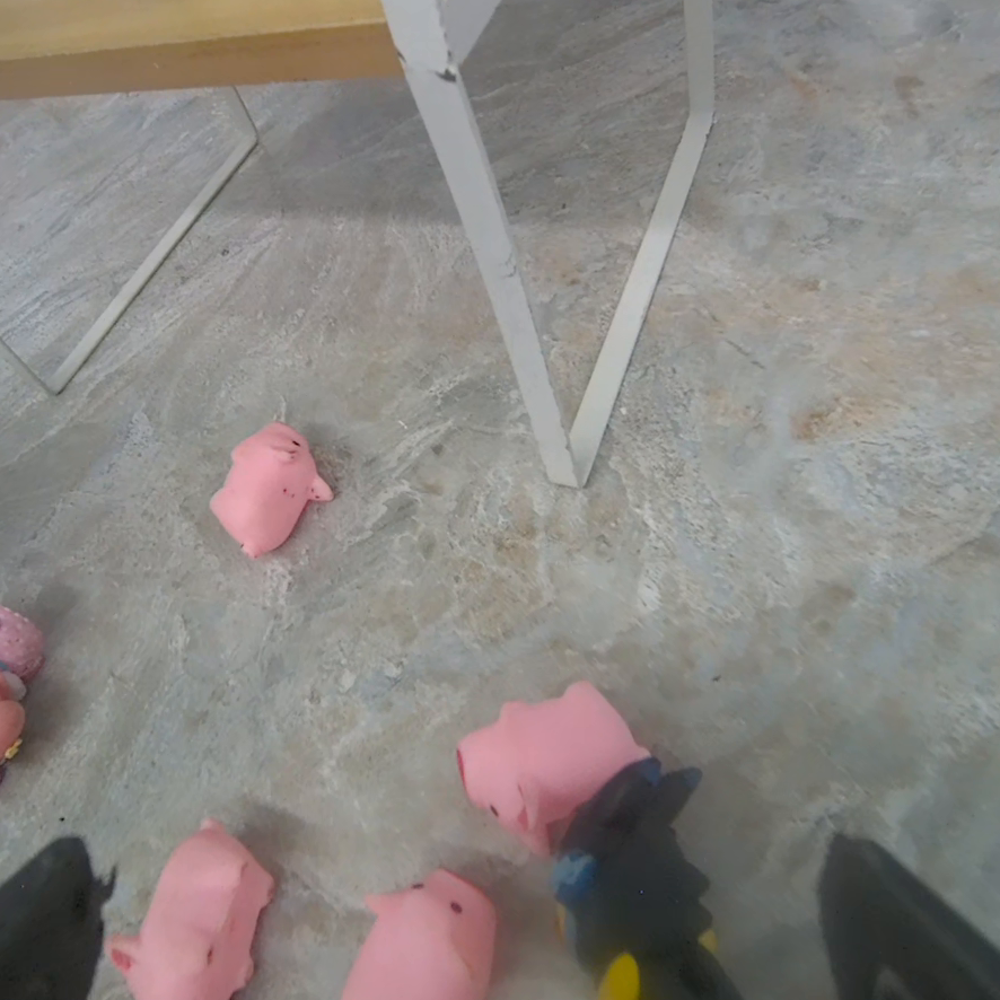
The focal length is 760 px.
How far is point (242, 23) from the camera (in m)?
0.172
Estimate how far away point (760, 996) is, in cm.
17.6
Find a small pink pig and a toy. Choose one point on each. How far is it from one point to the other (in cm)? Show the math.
Small pink pig: pixel (418, 987), depth ~ 17.6 cm
Toy: pixel (184, 963), depth ~ 19.1 cm
Offset in the image plane ~ 6.0 cm
Depth offset = 19.1 - 17.6 = 1.5 cm
Total distance = sqrt(offset in the image plane**2 + depth offset**2) = sqrt(6.0**2 + 1.5**2) = 6.2 cm
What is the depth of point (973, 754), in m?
0.192
